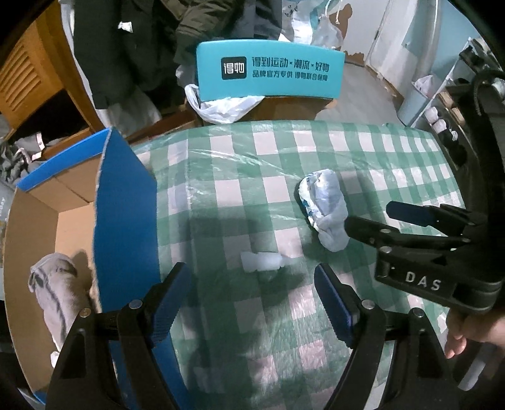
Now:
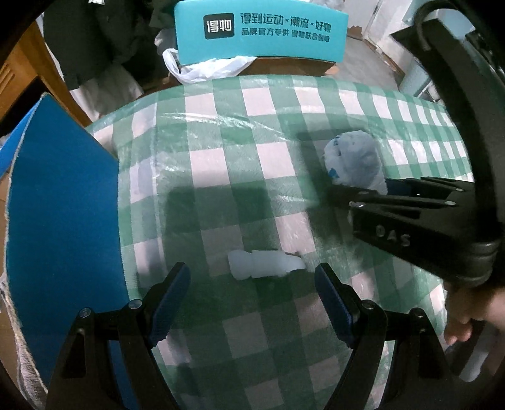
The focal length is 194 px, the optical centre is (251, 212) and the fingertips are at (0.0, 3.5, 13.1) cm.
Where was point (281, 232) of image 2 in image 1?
[278, 240]
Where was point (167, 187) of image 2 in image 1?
[198, 205]
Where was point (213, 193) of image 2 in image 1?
[231, 211]
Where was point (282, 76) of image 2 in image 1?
[283, 122]
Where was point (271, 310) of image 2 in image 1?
[270, 296]
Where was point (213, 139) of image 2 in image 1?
[231, 172]
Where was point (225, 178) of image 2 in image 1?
[240, 201]
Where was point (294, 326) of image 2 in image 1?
[287, 310]
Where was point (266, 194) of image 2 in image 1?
[268, 214]
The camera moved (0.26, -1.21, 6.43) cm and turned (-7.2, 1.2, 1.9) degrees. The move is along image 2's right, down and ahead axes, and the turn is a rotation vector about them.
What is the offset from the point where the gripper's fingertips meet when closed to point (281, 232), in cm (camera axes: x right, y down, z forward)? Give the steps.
Match in image 1: (278, 240)
Lens distortion: small
Without the rotation = (278, 240) rotated by (7.2, -1.2, -1.9) degrees = (274, 215)
Shift in y = 215 - 232 = -17 px
Pixels from centre = 215 - 212 = 3 px
Depth = (focal length · move down - pixels from centre · move ahead) / shift = (194 · (-1.21) - 3 · 6.43) / (-17) = (-234.74 - 19.29) / (-17) = -254.03 / (-17) = 14.9 cm
Right of the camera = (x - centre x) · depth / focal length = (281 - 251) · 14.9 / 194 = 2.3 cm
Down from the camera = (y - centre y) · depth / focal length = (232 - 212) · 14.9 / 194 = 1.5 cm
From the fingertips = (right, down, depth) - fingertips = (2.3, 1.5, 14.9) - (0.0, 3.5, 13.1) = (2.3, -2.0, 1.8) cm
Between the fingers? no
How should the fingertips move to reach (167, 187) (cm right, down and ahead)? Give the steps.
Match in image 1: (198, 205)
Lens distortion: too large to triangulate
Depth by eye ≈ 14.2 cm
Right of the camera ≈ -6.6 cm
Down from the camera ≈ -2.0 cm
From the fingertips = (right, down, depth) - fingertips = (-6.6, -2.0, 14.2) - (0.0, 3.5, 13.1) = (-6.6, -5.5, 1.1) cm
Between the fingers? no
